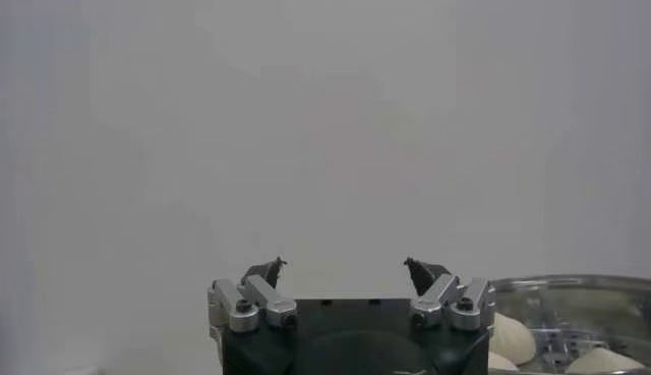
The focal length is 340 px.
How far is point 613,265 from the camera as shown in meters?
0.640

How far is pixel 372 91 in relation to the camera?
669 mm

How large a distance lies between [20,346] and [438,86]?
102.0cm

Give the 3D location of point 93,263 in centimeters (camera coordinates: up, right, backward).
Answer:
(-15.6, -49.1, -69.5)

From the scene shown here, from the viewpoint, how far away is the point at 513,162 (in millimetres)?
656

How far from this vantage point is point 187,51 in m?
0.673

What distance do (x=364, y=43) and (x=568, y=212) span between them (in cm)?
52.0

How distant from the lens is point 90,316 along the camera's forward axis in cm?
69.8

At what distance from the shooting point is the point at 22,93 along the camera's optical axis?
25.75 inches

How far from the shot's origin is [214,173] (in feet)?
2.240

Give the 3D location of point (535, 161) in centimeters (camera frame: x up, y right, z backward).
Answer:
(5.4, 41.0, -65.4)

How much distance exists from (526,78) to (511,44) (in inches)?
2.96

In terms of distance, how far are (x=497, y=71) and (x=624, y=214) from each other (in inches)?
14.54

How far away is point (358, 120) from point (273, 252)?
0.315m

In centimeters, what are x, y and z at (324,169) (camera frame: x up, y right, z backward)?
(3.8, -0.4, -67.3)

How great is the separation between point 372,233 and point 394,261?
0.225 feet

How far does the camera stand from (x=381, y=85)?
0.668 m

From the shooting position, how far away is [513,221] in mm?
651
